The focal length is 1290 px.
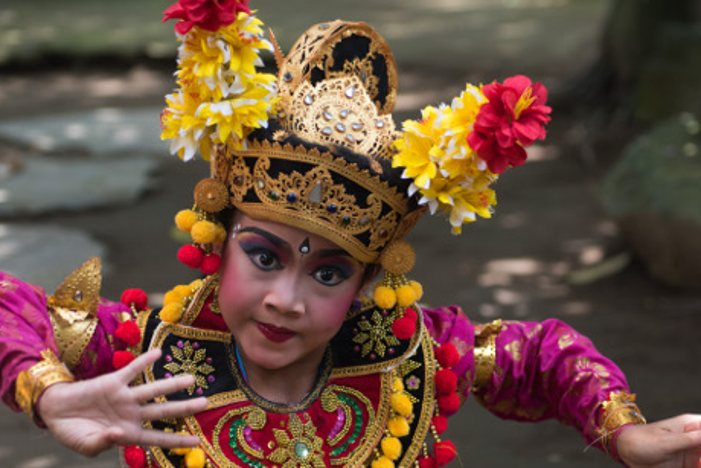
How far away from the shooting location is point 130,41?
1049 centimetres

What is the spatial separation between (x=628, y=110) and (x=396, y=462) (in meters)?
6.22

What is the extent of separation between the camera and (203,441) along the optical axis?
240 cm

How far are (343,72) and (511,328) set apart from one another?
24.9 inches

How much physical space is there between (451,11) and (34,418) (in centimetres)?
1065

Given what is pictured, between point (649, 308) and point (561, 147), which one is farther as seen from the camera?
point (561, 147)

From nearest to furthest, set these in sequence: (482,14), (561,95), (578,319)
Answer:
(578,319) → (561,95) → (482,14)

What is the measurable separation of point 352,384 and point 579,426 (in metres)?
0.46

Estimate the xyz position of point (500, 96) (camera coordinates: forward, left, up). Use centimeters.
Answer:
(221, -26, 24)

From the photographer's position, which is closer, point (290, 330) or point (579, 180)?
point (290, 330)

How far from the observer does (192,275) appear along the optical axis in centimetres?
571

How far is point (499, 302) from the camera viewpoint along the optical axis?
5.74 meters

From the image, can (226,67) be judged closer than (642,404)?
Yes

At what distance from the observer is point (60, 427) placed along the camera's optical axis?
204 centimetres

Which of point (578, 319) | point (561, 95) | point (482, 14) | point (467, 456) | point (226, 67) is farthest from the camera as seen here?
point (482, 14)

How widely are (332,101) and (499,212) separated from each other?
4.73m

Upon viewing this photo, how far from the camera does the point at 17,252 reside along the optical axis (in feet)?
19.7

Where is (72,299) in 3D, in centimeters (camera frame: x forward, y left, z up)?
(246, 53, -12)

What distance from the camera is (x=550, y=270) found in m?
6.17

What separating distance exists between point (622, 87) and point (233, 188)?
6410mm

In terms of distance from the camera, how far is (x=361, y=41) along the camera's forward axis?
8.01 feet

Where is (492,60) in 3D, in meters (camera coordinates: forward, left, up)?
(10.06, -1.11, 1.35)

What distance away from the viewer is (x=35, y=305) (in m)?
2.37
